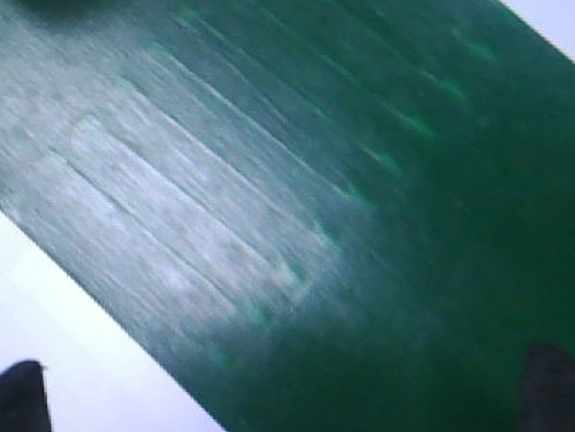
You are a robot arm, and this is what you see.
What's the 3D distance the point at (564, 275) to the point at (372, 193)?
(a) 3.1 cm
(b) 6.0 cm
(b) 6.0 cm
Quick check: how far is the point at (7, 130) from the point at (372, 60)?
(a) 4.9 cm
(b) 7.3 cm
(c) 11.0 cm
(d) 16.4 cm
(c) 11.0 cm
Measure the point at (14, 37) to the point at (177, 354), straight line.
(a) 19.4 cm
(b) 10.5 cm
(b) 10.5 cm
